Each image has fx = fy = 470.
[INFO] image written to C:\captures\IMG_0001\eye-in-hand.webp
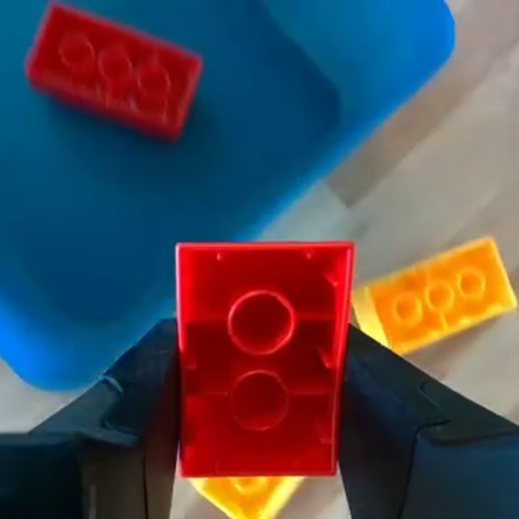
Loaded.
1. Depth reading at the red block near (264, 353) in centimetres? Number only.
8.6
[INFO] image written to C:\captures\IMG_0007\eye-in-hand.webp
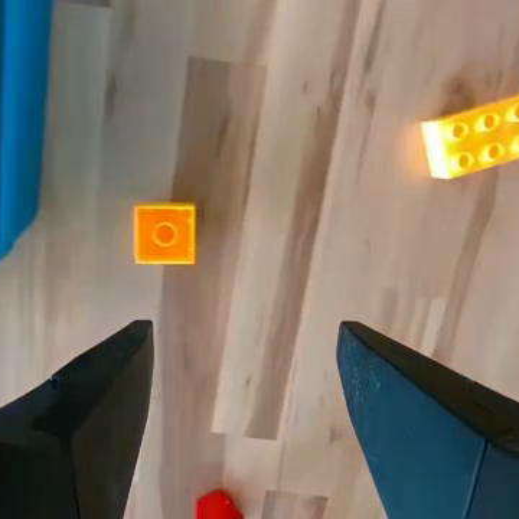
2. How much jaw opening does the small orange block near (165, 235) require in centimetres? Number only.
3.5
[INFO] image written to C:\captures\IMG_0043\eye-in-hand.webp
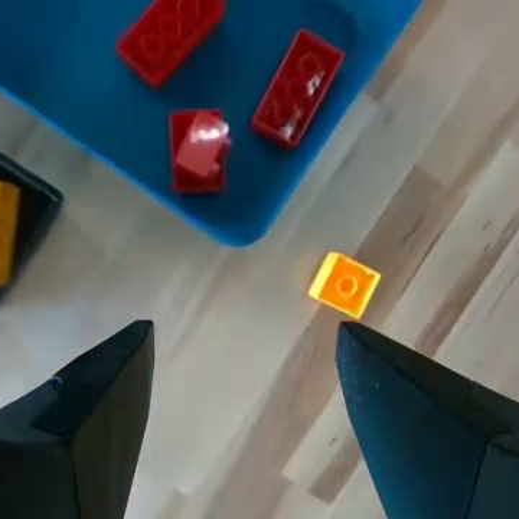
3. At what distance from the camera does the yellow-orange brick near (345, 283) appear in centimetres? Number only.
30.4
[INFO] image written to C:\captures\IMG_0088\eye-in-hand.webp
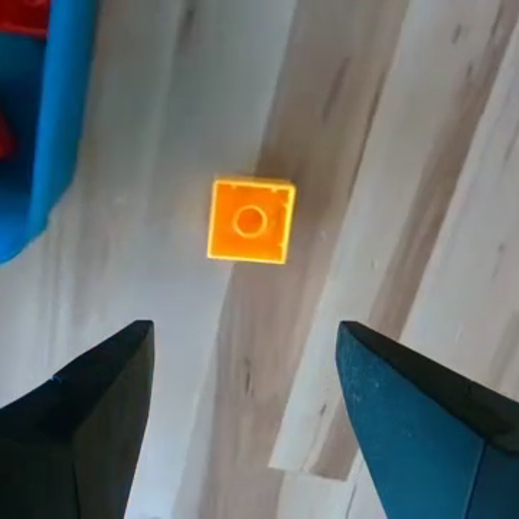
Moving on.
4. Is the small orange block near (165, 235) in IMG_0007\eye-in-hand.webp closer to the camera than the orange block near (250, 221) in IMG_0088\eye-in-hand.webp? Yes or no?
No
